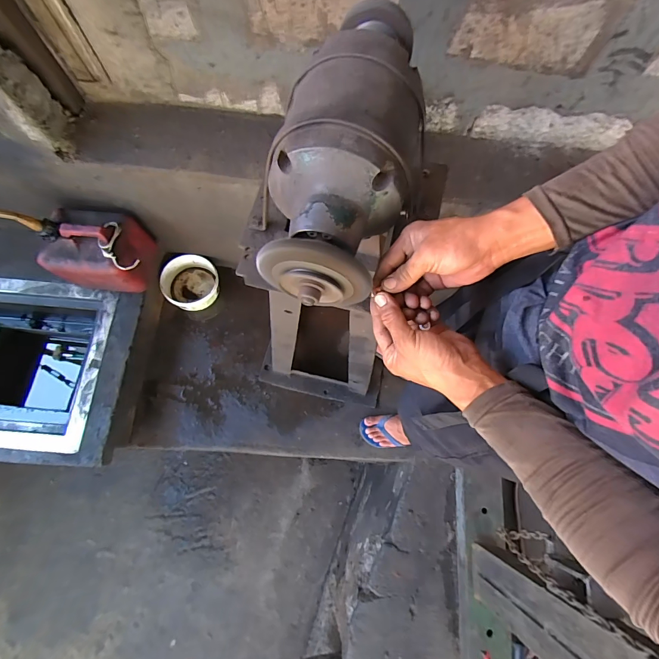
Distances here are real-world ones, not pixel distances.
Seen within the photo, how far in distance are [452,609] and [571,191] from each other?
129.0cm

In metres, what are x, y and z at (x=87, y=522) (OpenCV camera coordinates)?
(-1.244, 0.993, 1.802)

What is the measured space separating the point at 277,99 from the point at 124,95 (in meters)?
0.398

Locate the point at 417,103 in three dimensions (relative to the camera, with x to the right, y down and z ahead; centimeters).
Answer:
(10.2, -26.3, 40.8)

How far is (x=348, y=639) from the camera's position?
107.9 cm

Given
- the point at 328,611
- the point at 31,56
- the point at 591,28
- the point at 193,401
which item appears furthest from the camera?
the point at 328,611

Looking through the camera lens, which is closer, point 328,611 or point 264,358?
point 264,358

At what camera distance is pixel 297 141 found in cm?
35.7

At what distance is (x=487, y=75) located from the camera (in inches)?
31.42

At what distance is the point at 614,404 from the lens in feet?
0.821

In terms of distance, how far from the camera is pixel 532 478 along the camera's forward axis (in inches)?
12.12

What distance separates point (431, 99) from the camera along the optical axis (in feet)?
2.799

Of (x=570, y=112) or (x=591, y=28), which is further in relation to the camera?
(x=570, y=112)

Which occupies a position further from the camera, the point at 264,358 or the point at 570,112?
the point at 264,358

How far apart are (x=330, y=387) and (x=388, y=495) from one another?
47.8 cm

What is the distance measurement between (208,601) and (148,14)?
7.615 feet

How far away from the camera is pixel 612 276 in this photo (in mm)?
281

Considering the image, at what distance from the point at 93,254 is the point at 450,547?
1444mm

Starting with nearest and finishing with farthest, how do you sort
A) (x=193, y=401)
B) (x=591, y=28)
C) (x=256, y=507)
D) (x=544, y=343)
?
(x=544, y=343) < (x=591, y=28) < (x=193, y=401) < (x=256, y=507)

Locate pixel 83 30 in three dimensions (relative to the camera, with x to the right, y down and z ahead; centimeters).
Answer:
(-53.5, -65.0, 76.0)

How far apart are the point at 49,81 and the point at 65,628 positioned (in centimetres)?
224.0

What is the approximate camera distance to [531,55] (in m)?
0.750

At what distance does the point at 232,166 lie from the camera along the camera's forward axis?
36.16 inches
